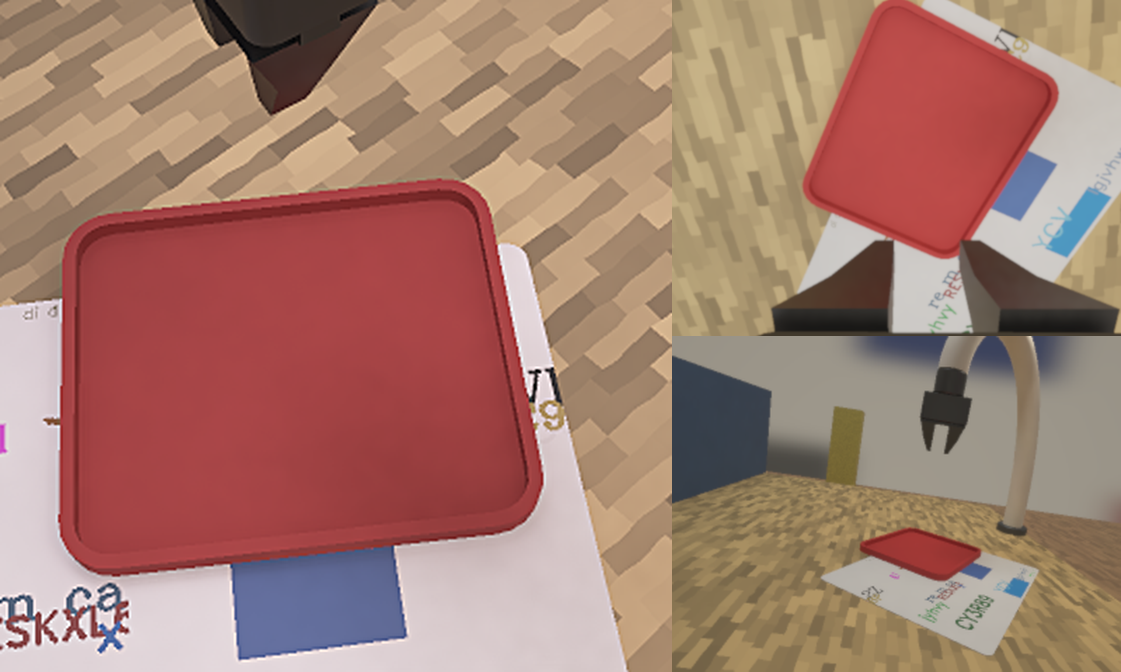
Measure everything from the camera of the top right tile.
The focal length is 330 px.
The surface at column 1087, row 217 lies at roughly 36.7 centimeters from the camera.
In camera coordinates, the tray at column 925, row 129 has a depth of 33.6 centimeters.
The real-world distance between the tray at column 925, row 129 and the surface at column 796, row 88 is approximately 13.8 centimeters.
The surface at column 796, row 88 lies at roughly 33.0 centimeters from the camera.
From the lens, the surface at column 717, row 215 is about 38.4 centimeters away.
Of the surface at column 1105, row 6 and the surface at column 945, row 258, nearest the camera position is the surface at column 1105, row 6.
Relative to the camera, the surface at column 683, row 332 sits at a depth of 44.6 centimeters.
The estimated depth of the surface at column 818, row 109 from the camera is 33.7 centimeters.
